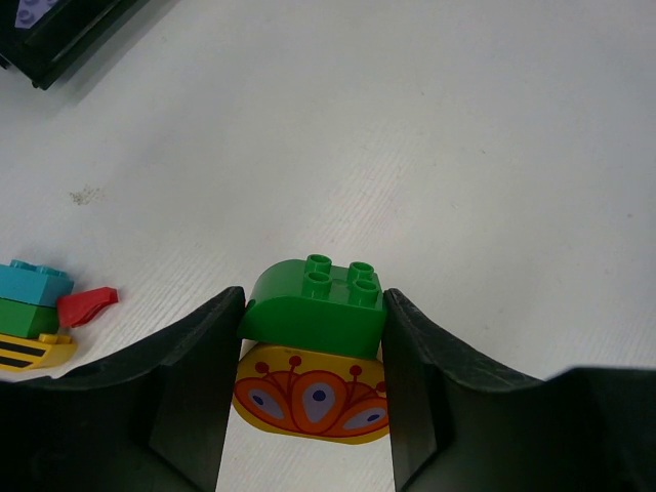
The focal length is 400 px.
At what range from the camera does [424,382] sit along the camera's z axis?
80mm

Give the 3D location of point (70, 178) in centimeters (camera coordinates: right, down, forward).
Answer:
(-18.3, -5.3, 28.6)

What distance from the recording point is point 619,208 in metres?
0.320

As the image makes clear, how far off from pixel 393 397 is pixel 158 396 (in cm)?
7.0

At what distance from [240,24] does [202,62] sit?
4.7 cm

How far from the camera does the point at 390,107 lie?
32.2cm

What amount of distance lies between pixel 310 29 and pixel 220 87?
91 mm

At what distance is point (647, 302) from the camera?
12.03 inches

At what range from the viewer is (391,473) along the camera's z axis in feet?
0.867

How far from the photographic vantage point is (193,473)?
0.094 meters

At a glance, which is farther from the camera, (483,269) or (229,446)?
(483,269)

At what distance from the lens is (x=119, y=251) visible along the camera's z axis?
0.913 feet

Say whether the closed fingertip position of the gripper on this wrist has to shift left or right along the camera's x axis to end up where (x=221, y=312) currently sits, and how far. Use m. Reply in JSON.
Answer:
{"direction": "left", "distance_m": 0.025}

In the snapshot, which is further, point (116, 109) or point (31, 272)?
point (116, 109)

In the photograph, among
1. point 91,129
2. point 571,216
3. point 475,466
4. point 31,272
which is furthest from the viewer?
point 571,216

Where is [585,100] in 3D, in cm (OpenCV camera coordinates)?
(22.5, -13.0, 33.9)

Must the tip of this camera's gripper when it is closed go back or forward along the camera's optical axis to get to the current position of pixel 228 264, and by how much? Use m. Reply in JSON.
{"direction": "forward", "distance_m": 0.134}

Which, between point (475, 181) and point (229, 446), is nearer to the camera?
point (229, 446)

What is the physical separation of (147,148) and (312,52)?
0.152 meters

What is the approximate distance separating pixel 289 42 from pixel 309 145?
0.092 metres

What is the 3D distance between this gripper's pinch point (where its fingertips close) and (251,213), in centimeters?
15.7

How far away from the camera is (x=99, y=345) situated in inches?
10.41

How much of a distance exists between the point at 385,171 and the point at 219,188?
12.6 centimetres

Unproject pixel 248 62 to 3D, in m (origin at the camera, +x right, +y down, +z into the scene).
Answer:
(-0.060, -0.152, 0.319)

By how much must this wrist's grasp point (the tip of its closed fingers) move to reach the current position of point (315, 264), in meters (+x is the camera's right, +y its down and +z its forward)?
(0.002, -0.012, -0.008)

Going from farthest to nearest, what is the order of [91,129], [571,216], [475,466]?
[571,216], [91,129], [475,466]

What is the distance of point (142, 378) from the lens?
68 mm
